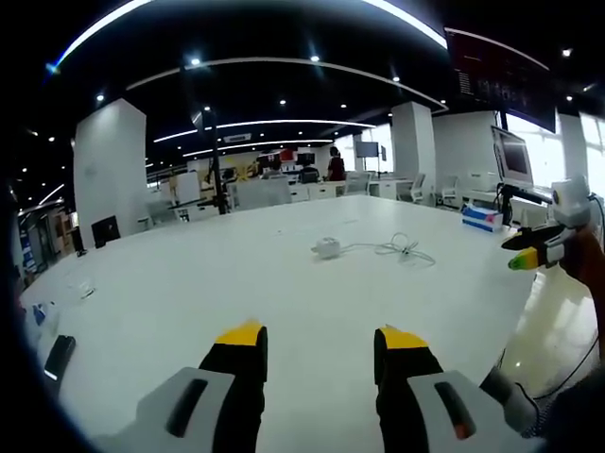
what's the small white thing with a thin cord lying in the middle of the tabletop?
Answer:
it looks like a white charger adapter with its cable.
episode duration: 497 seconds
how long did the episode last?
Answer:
the episode lasted 497 seconds.
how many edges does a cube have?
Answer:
a cube has 12 edges.
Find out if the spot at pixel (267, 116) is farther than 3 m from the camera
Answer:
Yes.
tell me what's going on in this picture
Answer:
a gripper with yellow-tipped fingers is over a big white table in an office with a dark ceiling, bright strip lights and desks in the background.
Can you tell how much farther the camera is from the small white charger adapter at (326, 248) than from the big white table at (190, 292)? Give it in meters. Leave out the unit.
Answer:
0.10
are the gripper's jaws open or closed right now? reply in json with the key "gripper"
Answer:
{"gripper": "open"}
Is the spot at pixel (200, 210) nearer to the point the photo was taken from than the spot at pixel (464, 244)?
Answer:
No.
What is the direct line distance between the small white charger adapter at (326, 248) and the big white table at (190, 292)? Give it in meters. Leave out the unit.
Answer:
0.29
